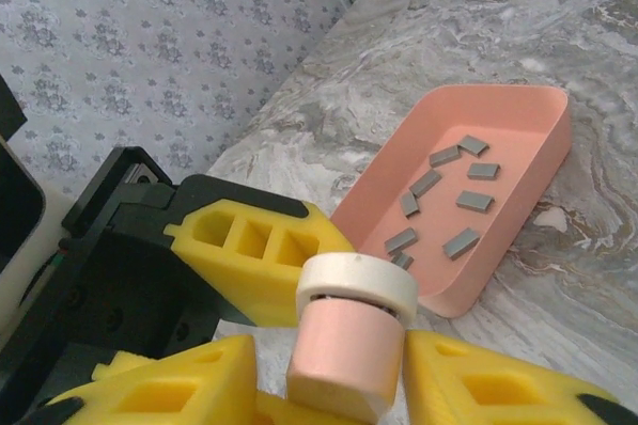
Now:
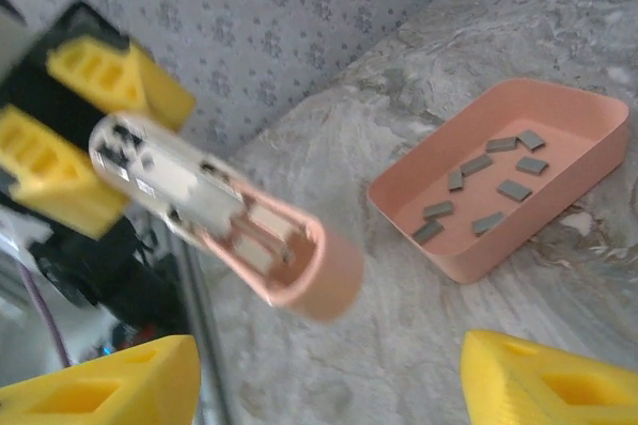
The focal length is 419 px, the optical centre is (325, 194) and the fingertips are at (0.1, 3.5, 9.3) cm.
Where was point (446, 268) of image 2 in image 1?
[434, 306]
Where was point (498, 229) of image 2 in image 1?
[478, 249]
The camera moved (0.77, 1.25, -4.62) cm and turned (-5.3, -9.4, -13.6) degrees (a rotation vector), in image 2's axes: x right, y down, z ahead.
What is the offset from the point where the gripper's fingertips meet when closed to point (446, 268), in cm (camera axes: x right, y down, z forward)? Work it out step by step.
In image 1: (434, 306)
Lens distortion: small
Without the rotation = (434, 306) rotated by (5.3, 9.4, 13.6) degrees = (481, 302)
Parallax in x = 481 − 446 = 35 px
Pixels from centre = 481 − 325 = 156 px
Depth = (focal length × move right − pixels from centre × move ahead) / parallax = (419 × 0.77 − 156 × (-4.62)) / 35 = (322.63 − (-720.72)) / 35 = 1043.35 / 35 = 29.8 cm
Right of the camera = (x − centre x) × depth / focal length = (446 − 325) × 29.8 / 419 = 8.6 cm
Down from the camera = (y − centre y) × depth / focal length = (268 − 194) × 29.8 / 419 = 5.3 cm
From the fingertips = (right, down, depth) − fingertips = (8.6, 5.3, 29.8) − (0.1, 3.5, 9.3) = (8.5, 1.8, 20.5) cm
Is that point where the fingertips would close? no
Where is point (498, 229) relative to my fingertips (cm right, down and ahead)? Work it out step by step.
In image 1: (478, 249)
Lens distortion: small
Without the rotation = (478, 249) rotated by (5.3, 9.4, 13.6) degrees = (544, 258)
Parallax in x = 544 − 498 = 46 px
Pixels from centre = 544 − 325 = 219 px
Depth = (focal length × move right − pixels from centre × move ahead) / parallax = (419 × 0.77 − 219 × (-4.62)) / 46 = (322.63 − (-1011.78)) / 46 = 1334.41 / 46 = 29.0 cm
Right of the camera = (x − centre x) × depth / focal length = (498 − 325) × 29.0 / 419 = 12.0 cm
Down from the camera = (y − centre y) × depth / focal length = (229 − 194) × 29.0 / 419 = 2.4 cm
From the fingertips = (right, down, depth) − fingertips = (12.0, 2.4, 29.0) − (0.1, 3.5, 9.3) = (11.9, -1.1, 19.7) cm
Is that point where the fingertips would close? no
